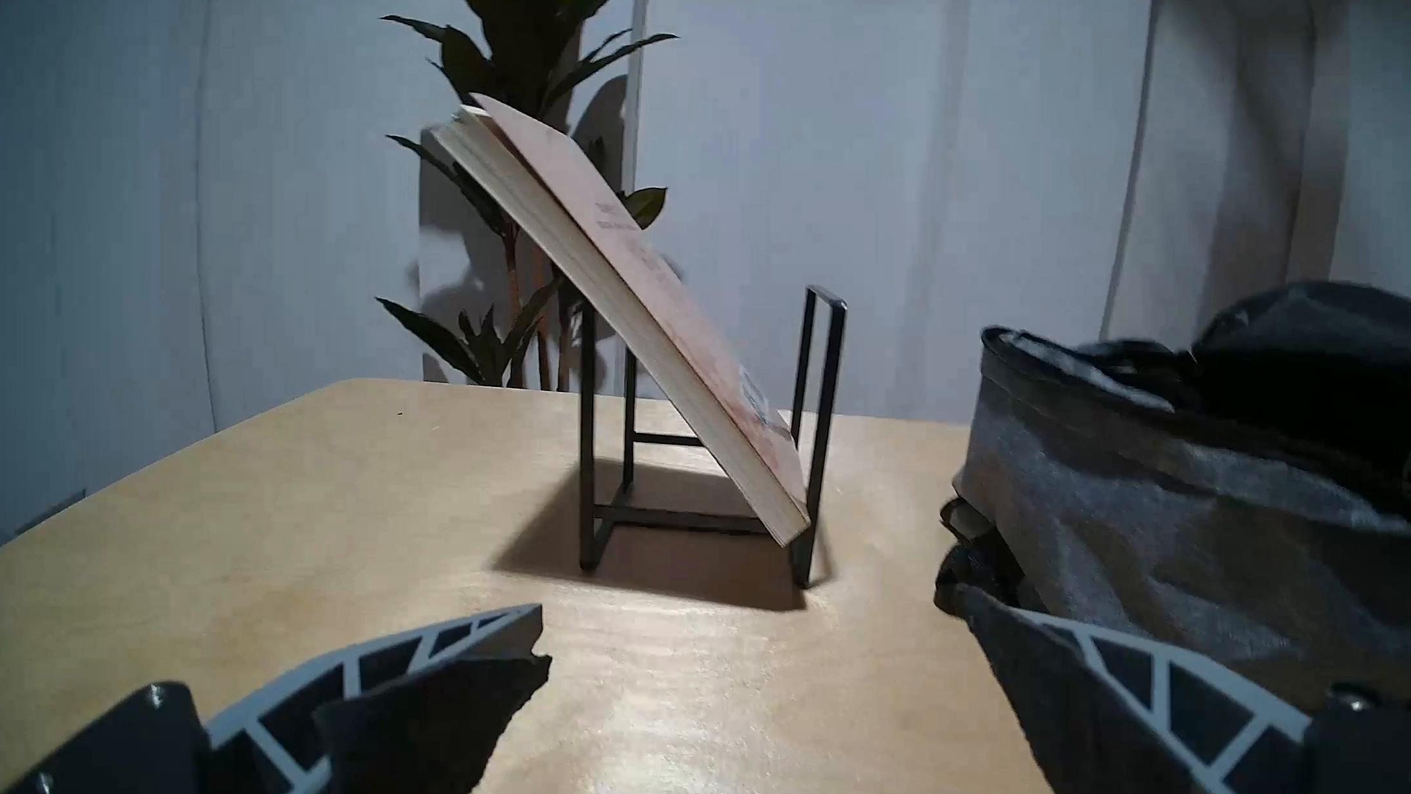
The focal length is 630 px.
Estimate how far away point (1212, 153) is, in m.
1.72
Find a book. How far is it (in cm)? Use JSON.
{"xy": [542, 179], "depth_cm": 22.2}
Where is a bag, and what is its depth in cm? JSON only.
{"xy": [1353, 487], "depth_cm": 18.1}
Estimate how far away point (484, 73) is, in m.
1.15
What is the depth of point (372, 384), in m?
0.57
